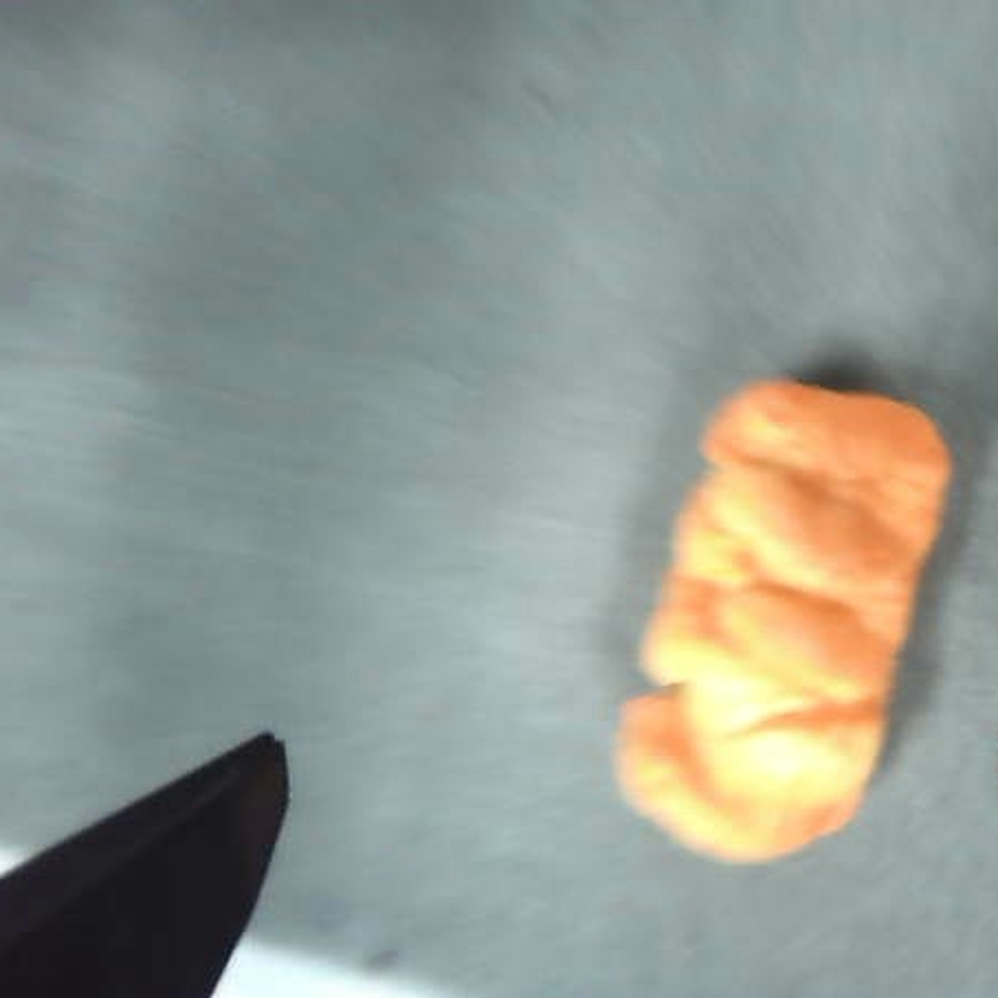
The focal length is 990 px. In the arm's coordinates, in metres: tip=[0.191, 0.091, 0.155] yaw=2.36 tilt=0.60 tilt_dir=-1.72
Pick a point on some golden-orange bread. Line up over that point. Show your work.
Golden-orange bread: pixel (781, 625)
Spot straight below the gripper: (816, 706)
Error right in the image ~ -0.008 m
Error up in the image ~ 0.018 m
Image right, in the arm's axes = (cos(yaw), sin(yaw)) = (cos(2.36), sin(2.36)) = (-0.710, 0.704)
Image up, in the arm's axes = (-sin(yaw), cos(yaw)) = (-0.704, -0.710)
Move = error right * image right + error up * image up = -0.008 * (-0.710, 0.704) + 0.018 * (-0.704, -0.710) = (-0.007, -0.018) m
Goal = tip + move = (0.191, 0.091) + (-0.007, -0.018) = (0.184, 0.073) m
Length of the move = sqrt((-0.007)**2 + (-0.018)**2) = 0.019 m
Lined up already (within 0.02 m)? 0.019 < 0.02, so yes
